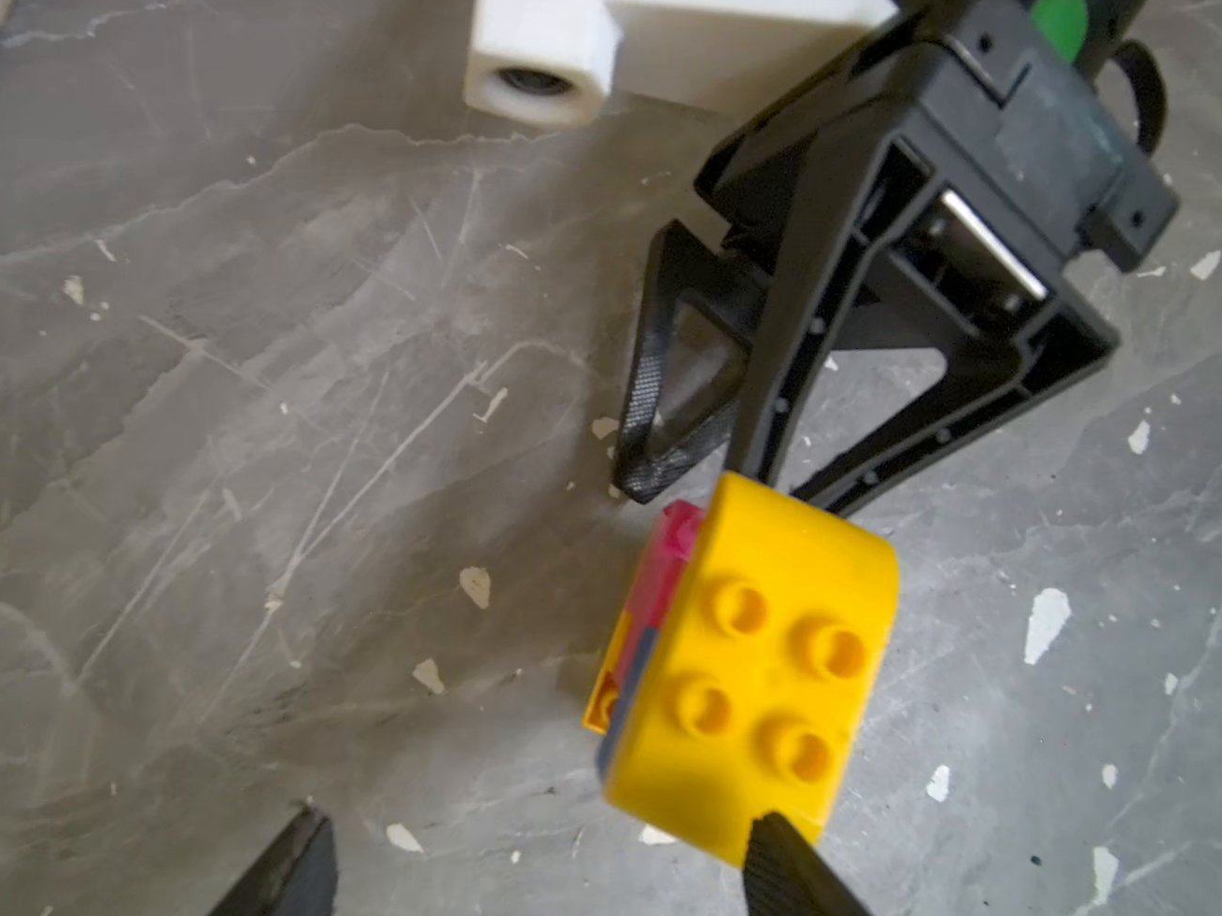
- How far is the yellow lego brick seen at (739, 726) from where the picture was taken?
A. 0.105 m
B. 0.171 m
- A
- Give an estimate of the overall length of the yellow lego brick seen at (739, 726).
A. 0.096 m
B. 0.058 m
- B
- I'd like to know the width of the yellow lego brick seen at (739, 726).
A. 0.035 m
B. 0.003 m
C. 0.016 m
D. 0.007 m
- A
